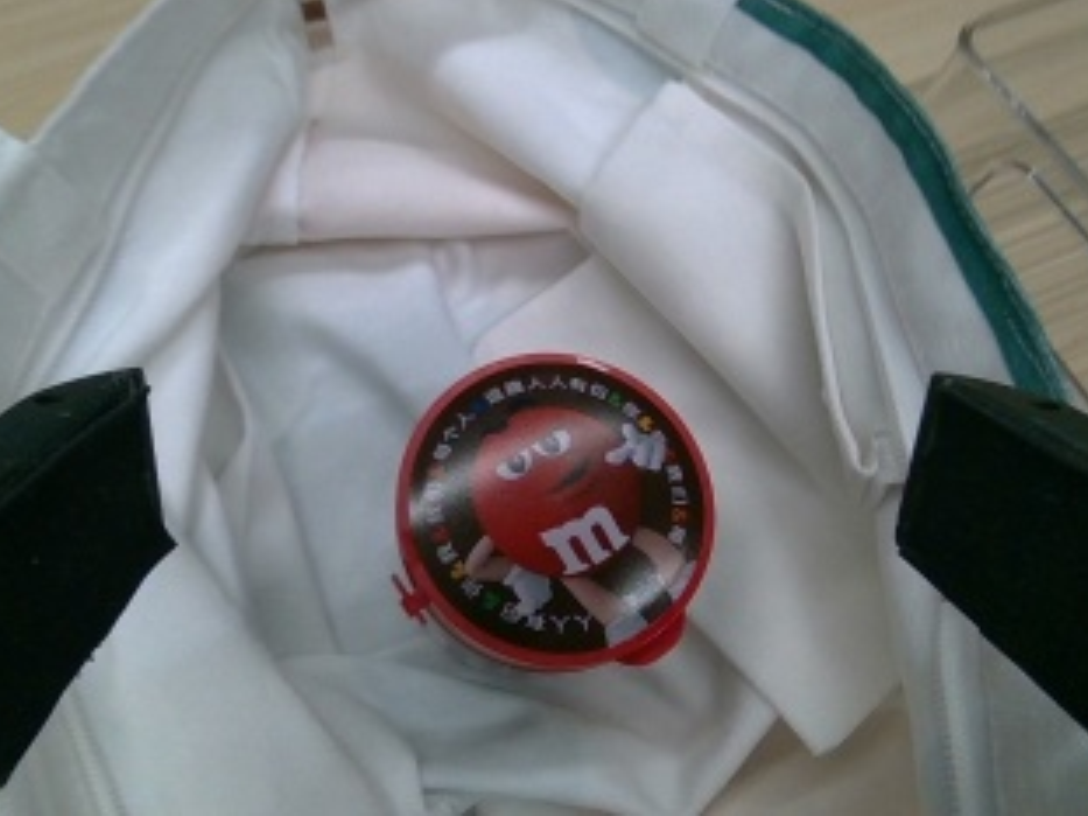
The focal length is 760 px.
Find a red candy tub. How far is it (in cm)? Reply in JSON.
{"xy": [550, 509], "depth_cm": 14.8}
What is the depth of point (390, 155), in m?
0.247
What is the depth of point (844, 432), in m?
0.179
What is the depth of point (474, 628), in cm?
14.1
